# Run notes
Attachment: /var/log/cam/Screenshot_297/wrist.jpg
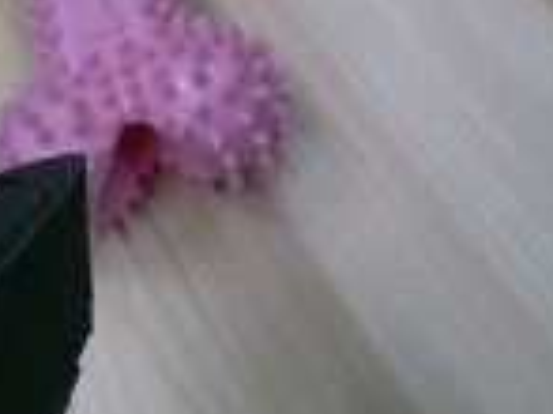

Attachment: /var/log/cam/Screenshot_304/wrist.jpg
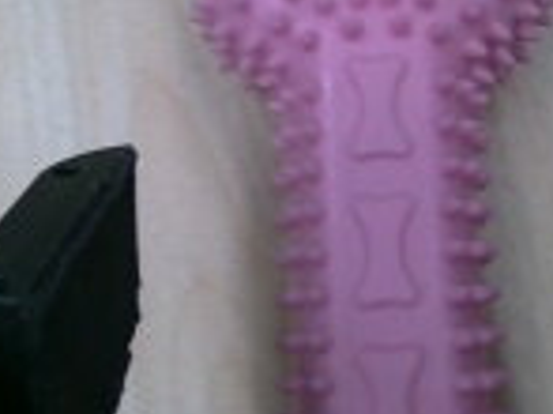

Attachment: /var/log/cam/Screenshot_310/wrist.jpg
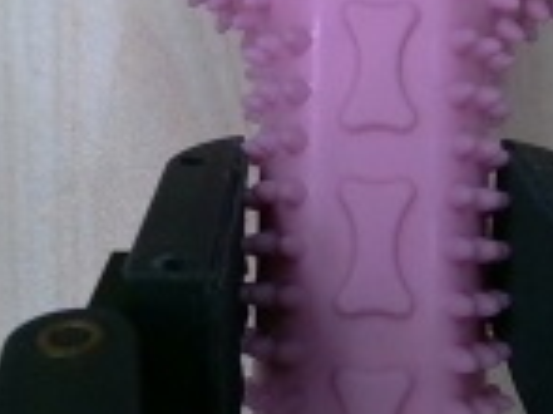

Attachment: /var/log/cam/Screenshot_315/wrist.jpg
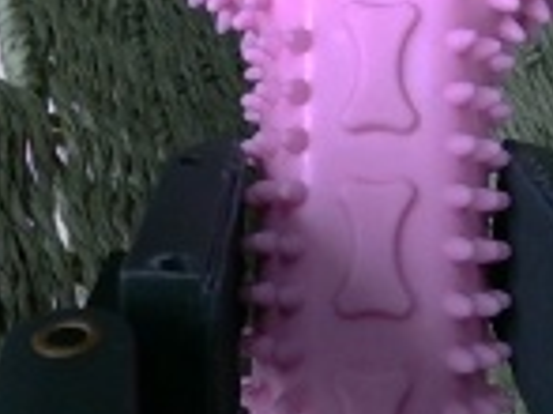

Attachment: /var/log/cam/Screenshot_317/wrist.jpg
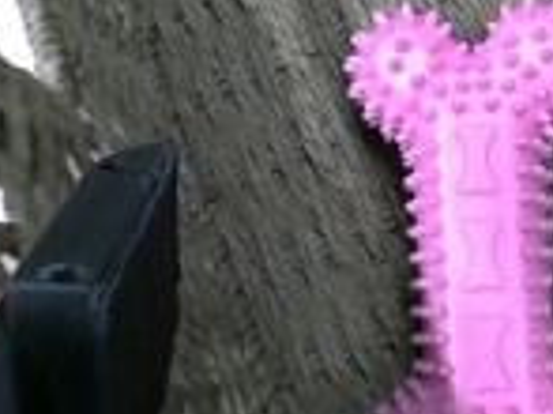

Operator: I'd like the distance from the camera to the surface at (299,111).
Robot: Looks like 21.5 cm.
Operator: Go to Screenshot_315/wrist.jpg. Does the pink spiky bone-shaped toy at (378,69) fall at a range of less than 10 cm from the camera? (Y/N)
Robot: Y
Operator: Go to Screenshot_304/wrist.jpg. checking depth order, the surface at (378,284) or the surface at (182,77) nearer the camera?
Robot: It's the surface at (378,284).
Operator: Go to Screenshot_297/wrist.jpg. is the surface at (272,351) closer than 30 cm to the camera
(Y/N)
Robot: Y
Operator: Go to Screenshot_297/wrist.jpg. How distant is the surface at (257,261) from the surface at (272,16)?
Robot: Just about 5.8 cm.
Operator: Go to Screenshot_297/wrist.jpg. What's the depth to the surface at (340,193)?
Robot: Somewhere near 16.7 cm.
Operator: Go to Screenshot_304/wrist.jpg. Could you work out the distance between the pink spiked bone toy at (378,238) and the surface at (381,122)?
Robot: Just about 1.7 cm.
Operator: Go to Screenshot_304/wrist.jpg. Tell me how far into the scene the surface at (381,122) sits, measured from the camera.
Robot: 11.8 cm.
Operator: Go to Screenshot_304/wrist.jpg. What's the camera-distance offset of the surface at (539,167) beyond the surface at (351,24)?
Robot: Estimated 2.2 cm.
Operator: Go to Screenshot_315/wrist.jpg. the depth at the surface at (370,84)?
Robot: Roughly 7.8 cm.
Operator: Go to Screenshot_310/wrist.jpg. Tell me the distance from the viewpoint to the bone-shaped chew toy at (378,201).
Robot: Its depth is about 7.7 cm.
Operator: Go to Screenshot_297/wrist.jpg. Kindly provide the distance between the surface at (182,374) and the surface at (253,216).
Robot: 3.4 cm or so.
